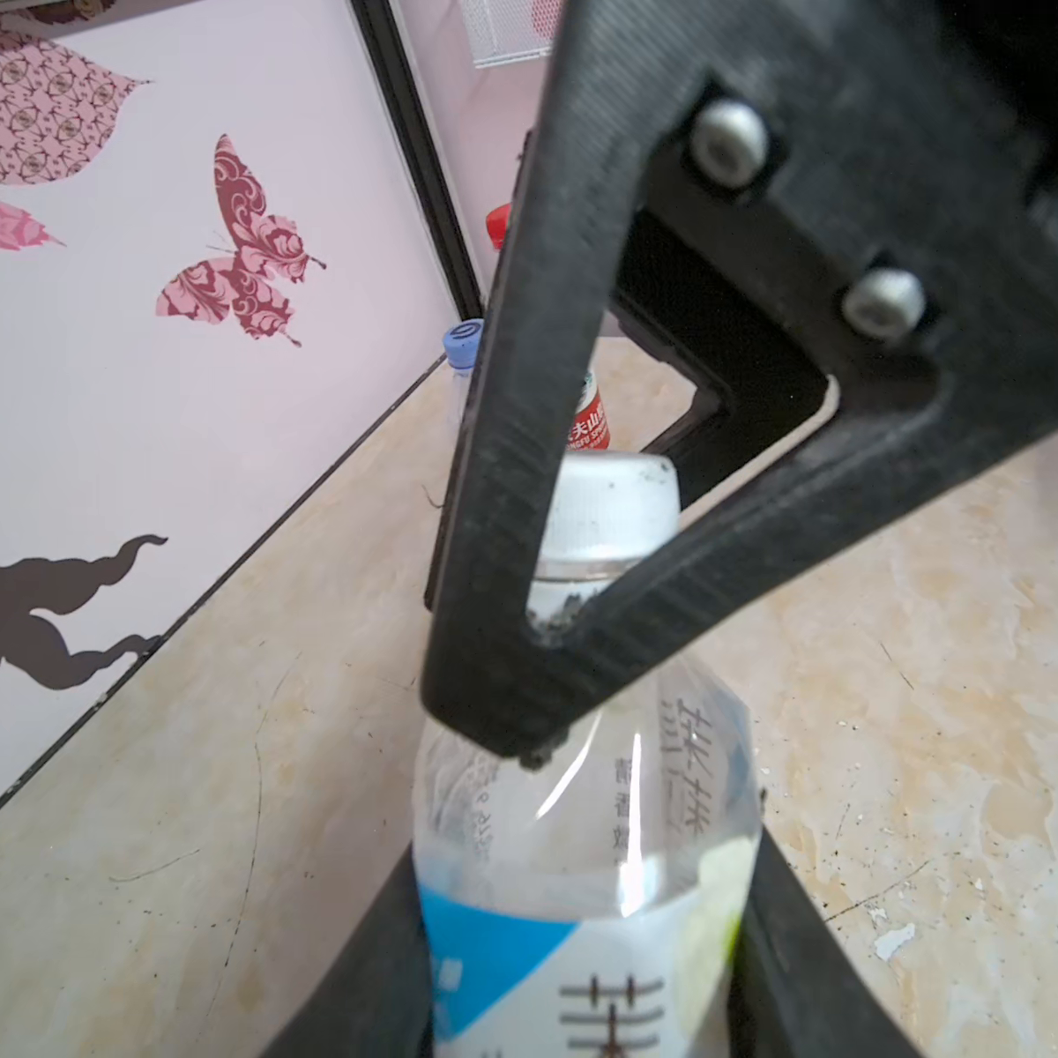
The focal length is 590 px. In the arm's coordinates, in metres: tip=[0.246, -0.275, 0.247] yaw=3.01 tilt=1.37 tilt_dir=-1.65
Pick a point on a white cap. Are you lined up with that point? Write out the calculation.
White cap: pixel (613, 519)
Where the gripper would land if it went straight down: (582, 840)
Offset right in the picture ~ 0.016 m
Offset up in the picture ~ 0.014 m
Picture right, in the arm's axes = (cos(yaw), sin(yaw)) = (cos(3.01), sin(3.01)) = (-0.991, 0.131)
Picture up, in the arm's axes = (-sin(yaw), cos(yaw)) = (-0.131, -0.991)
Move = offset right * picture right + offset up * picture up = 0.016 * (-0.991, 0.131) + 0.014 * (-0.131, -0.991) = (-0.018, -0.012) m
New position = tip + move = (0.246, -0.275) + (-0.018, -0.012) = (0.228, -0.287) m
Distance to move = sqrt((-0.018)**2 + (-0.012)**2) = 0.022 m
Lined up (within 0.02 m)? 0.022 >= 0.02, so no
